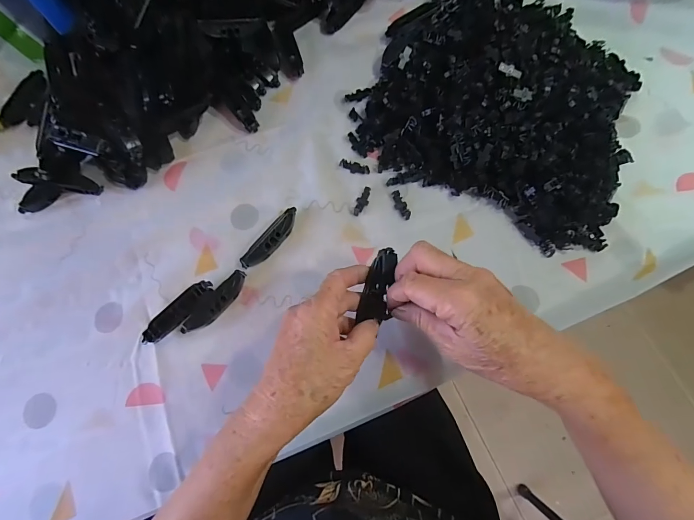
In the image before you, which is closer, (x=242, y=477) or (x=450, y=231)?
(x=242, y=477)

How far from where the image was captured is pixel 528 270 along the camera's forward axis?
1.208 feet

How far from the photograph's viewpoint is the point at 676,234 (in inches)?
14.22

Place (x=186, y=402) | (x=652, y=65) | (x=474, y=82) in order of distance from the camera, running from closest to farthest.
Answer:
(x=186, y=402) < (x=474, y=82) < (x=652, y=65)

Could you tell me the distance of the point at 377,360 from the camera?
346 millimetres

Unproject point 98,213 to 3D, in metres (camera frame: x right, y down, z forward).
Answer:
(-0.280, -0.053, 0.396)

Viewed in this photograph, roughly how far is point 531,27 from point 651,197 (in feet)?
0.744

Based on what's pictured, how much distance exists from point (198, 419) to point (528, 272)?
359 mm

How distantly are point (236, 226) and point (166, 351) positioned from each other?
14.6 centimetres

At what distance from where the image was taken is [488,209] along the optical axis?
0.388 metres

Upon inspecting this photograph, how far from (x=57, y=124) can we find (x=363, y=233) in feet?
1.133

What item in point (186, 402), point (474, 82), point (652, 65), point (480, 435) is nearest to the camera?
point (186, 402)

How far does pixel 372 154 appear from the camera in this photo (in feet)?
1.347

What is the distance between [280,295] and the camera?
366 mm

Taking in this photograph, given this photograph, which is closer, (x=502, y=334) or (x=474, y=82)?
(x=502, y=334)

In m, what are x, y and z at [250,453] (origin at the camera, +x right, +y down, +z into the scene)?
(-0.061, 0.122, 0.221)

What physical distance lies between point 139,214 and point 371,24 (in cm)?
37.9

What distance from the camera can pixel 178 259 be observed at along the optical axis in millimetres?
382

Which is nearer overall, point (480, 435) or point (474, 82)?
point (474, 82)

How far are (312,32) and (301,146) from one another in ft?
0.564

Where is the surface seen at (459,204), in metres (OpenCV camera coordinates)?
(0.125, -0.062, 0.392)

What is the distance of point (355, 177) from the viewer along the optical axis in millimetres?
404

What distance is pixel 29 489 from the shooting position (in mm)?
316
